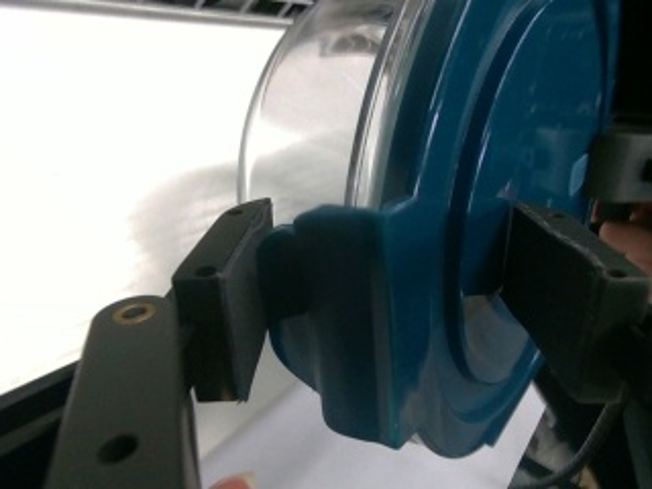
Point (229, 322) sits 8 cm from the camera.
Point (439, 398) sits 11 cm from the camera.
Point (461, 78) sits 8 cm from the camera.
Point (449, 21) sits 8 cm from the camera.
